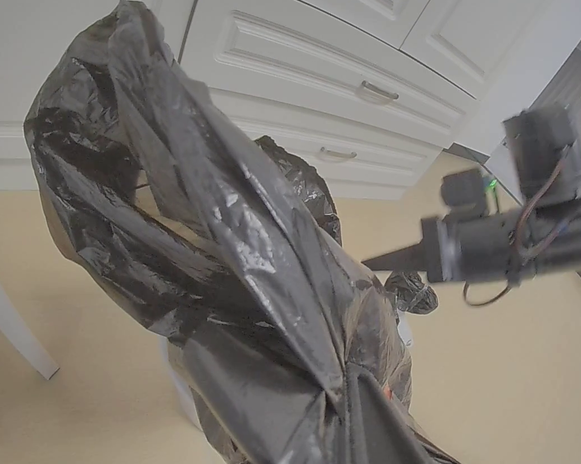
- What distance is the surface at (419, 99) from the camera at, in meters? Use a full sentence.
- The range from the camera to the surface at (419, 99) is 0.623 metres.
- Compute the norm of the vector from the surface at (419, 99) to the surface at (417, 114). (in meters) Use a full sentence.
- In the real scene, the surface at (419, 99) and the surface at (417, 114) are separated by 0.046 metres, point to point.
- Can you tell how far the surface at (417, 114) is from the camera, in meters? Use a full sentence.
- Looking through the camera, the surface at (417, 114) is about 0.662 metres away.
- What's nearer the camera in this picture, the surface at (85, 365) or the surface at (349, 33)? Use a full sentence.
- Weighing the surface at (85, 365) against the surface at (349, 33) for camera distance, the nearer is the surface at (85, 365).
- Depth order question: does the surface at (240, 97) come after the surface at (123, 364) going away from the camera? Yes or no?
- Yes.
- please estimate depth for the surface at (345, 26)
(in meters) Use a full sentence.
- The surface at (345, 26) is at a depth of 0.436 metres.
